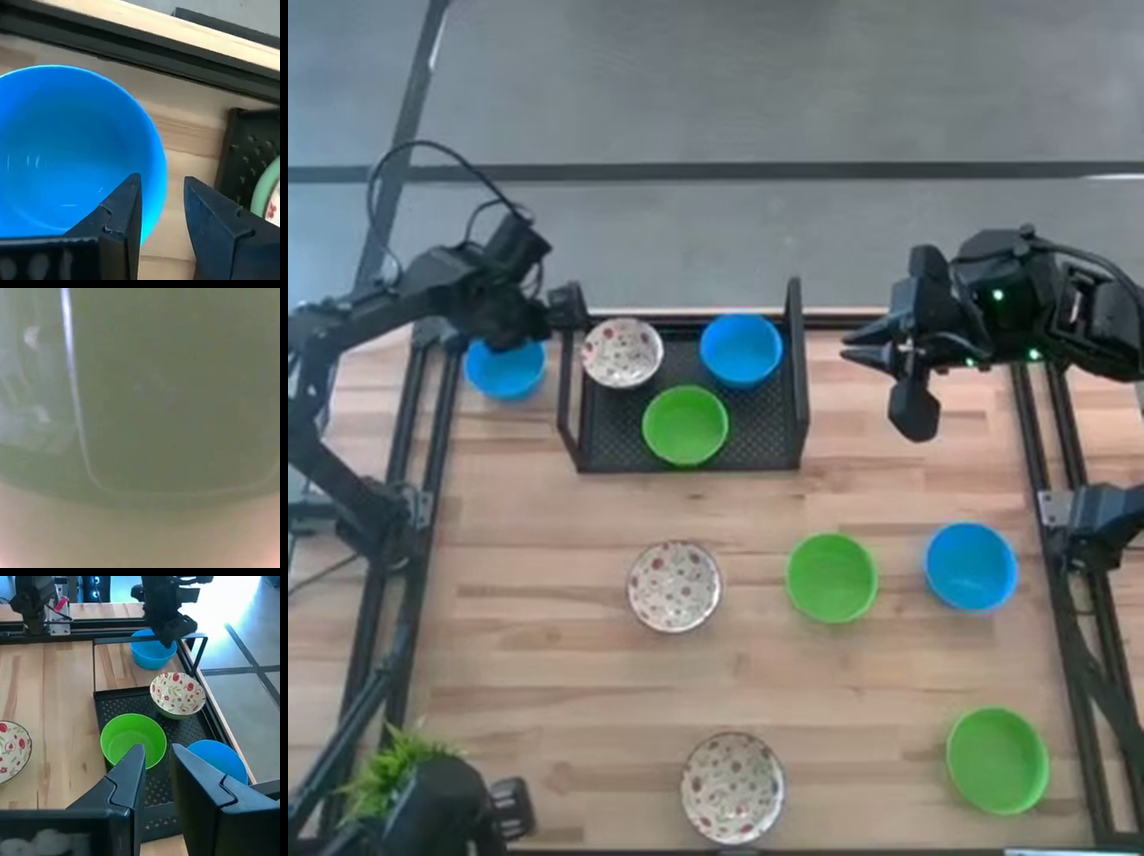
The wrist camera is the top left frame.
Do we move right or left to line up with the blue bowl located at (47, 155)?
Left
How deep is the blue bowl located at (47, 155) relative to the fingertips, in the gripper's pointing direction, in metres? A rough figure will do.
0.06m
